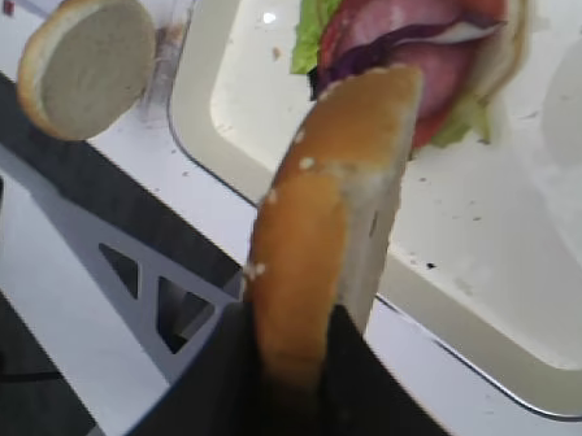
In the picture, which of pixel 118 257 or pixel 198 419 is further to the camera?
pixel 118 257

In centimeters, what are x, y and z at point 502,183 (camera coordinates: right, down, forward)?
(9.3, -1.5, 27.9)

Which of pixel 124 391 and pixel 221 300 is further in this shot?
pixel 221 300

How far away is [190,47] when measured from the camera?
329mm

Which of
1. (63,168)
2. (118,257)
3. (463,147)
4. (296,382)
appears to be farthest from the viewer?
(63,168)

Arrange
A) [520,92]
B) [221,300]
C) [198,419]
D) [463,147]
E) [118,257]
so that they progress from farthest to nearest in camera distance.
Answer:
[221,300]
[118,257]
[463,147]
[520,92]
[198,419]

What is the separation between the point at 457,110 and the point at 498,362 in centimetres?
11.5

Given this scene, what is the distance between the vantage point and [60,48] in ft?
1.00

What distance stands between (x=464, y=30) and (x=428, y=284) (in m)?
0.14

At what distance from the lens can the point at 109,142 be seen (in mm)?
420

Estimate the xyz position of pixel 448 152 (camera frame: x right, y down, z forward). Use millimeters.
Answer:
(72, -30, 289)

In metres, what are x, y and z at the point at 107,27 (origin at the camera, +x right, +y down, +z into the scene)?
(-0.095, -0.099, 0.324)

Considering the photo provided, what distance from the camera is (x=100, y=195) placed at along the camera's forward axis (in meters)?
1.60

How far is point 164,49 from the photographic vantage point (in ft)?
1.17

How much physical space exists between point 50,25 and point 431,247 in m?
0.21

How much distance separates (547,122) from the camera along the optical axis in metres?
0.26

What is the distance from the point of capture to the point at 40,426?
2.00m

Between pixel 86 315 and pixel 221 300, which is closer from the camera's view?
pixel 86 315

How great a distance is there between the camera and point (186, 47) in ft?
1.07

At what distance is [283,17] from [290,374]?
9.84 inches

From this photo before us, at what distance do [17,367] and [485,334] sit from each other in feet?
6.53

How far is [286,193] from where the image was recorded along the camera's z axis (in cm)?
9.9

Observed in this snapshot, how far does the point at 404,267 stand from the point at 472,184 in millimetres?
56
